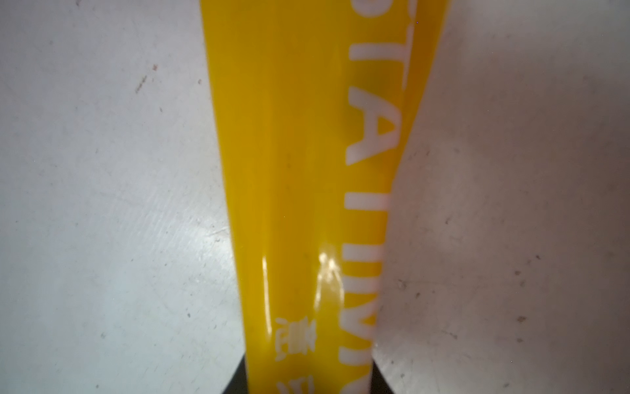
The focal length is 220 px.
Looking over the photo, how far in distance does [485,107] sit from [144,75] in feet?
0.541

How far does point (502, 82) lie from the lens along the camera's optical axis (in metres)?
0.097

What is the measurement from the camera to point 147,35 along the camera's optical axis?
4.40 inches

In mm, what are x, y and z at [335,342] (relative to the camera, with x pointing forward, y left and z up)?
(61, -9, -38)

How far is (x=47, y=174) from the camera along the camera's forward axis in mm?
122

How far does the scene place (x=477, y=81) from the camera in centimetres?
9.8

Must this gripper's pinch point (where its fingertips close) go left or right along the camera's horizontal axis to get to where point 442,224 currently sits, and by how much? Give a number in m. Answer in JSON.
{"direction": "right", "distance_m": 0.067}

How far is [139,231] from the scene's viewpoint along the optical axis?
0.119m

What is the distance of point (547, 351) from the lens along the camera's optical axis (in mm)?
101

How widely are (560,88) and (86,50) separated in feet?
0.746

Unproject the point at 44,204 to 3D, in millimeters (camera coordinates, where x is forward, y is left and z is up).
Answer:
(124, 146, -4)

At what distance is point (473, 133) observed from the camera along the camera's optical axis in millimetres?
99

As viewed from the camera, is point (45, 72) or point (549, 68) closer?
point (549, 68)

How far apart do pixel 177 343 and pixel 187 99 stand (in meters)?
0.122

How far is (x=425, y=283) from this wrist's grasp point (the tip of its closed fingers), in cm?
6.2

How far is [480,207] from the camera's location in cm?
10.1

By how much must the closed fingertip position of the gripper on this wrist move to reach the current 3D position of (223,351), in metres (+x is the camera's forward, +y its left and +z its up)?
(0.024, 0.041, -0.027)

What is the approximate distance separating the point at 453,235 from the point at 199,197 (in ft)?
0.411

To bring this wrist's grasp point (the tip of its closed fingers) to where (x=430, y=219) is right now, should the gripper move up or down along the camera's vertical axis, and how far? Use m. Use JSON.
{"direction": "up", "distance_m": 0.040}

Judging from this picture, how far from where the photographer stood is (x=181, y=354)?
12.1 cm

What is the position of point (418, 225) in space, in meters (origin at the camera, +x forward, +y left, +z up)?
(0.104, -0.055, -0.013)

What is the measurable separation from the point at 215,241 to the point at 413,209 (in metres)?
0.100

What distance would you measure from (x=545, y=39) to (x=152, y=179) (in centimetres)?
19.3

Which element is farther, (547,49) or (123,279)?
(123,279)
